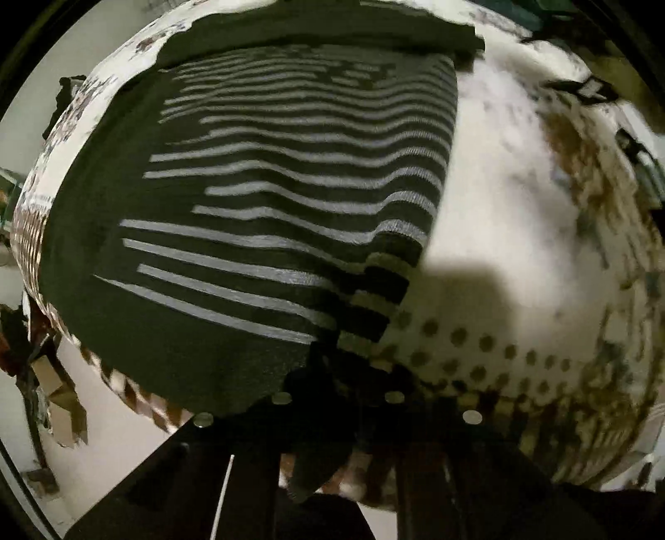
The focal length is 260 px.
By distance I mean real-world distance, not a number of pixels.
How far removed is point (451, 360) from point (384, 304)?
5.9 centimetres

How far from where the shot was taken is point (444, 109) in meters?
0.158

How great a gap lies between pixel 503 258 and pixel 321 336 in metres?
0.132

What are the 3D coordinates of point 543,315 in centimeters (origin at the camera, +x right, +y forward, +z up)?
(14.9, 13.5, -2.3)

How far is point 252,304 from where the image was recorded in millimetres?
140

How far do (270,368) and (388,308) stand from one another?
7.0cm

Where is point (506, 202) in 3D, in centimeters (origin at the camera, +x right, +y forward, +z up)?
(12.9, 15.4, 6.0)

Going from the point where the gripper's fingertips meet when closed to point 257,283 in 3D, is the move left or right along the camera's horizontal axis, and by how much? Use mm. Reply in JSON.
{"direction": "left", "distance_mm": 43}

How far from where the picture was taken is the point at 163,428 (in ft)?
0.481

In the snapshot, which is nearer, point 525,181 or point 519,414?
point 519,414

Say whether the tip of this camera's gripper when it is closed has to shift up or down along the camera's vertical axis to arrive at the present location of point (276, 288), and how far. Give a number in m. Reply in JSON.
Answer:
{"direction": "up", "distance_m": 0.032}

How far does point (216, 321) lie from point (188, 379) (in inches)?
1.59

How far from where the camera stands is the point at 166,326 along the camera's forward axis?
13.7 cm

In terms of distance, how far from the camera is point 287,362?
0.130 m

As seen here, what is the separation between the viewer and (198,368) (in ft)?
0.420

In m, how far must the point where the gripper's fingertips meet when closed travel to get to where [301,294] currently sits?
0.035

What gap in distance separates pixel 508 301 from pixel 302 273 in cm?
13.4

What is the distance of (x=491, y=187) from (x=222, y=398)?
23.0 centimetres

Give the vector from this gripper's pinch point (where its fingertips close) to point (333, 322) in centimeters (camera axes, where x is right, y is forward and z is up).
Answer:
(0.0, 0.8, 1.3)

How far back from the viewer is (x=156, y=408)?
0.145 m

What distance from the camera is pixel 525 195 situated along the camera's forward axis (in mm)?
153

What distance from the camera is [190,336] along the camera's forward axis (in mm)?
134

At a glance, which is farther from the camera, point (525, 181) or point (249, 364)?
point (525, 181)

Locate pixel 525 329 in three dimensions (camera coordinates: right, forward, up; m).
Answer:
(0.130, 0.136, -0.031)
